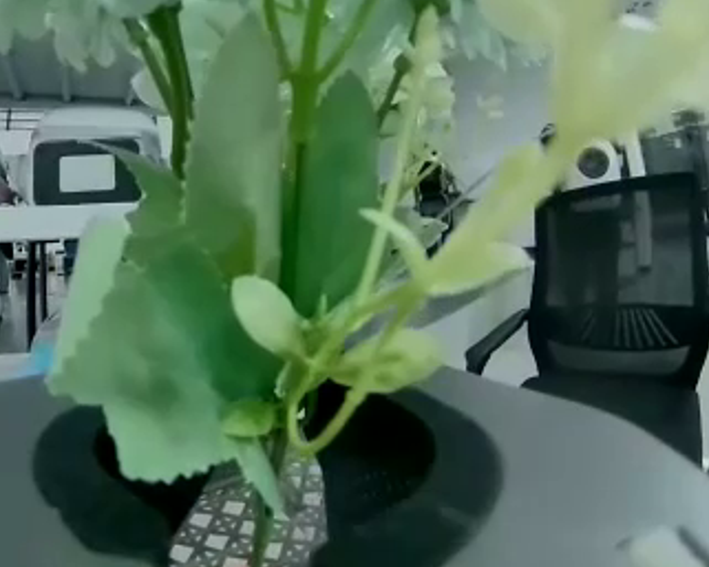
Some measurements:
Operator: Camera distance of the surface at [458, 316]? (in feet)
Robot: It's roughly 7.6 ft from the lens.
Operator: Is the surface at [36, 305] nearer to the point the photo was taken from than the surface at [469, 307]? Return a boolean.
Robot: True
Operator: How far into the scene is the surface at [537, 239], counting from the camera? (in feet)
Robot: Estimated at 3.3 ft.
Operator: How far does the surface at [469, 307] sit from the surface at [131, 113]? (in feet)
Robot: Around 7.8 ft.
